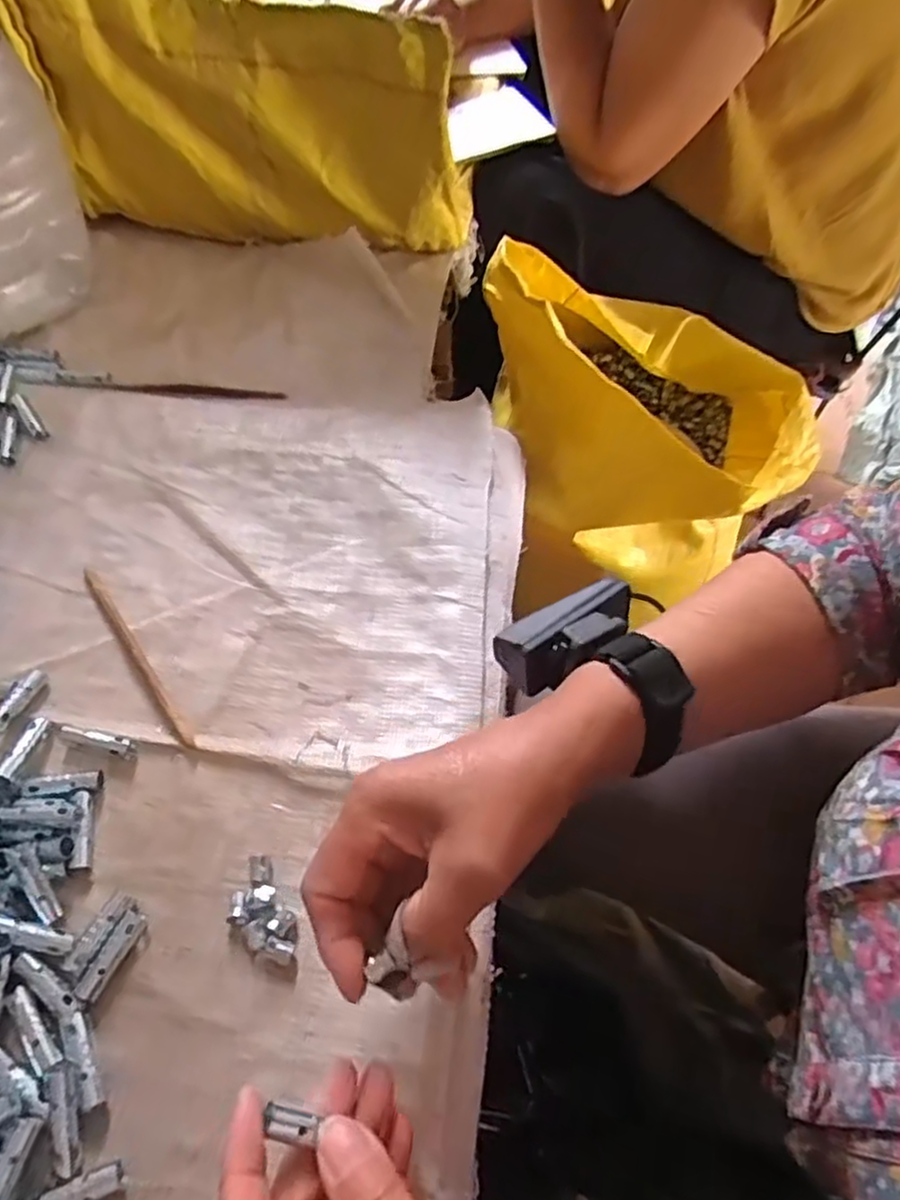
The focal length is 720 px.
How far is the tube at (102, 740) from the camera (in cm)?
39.5
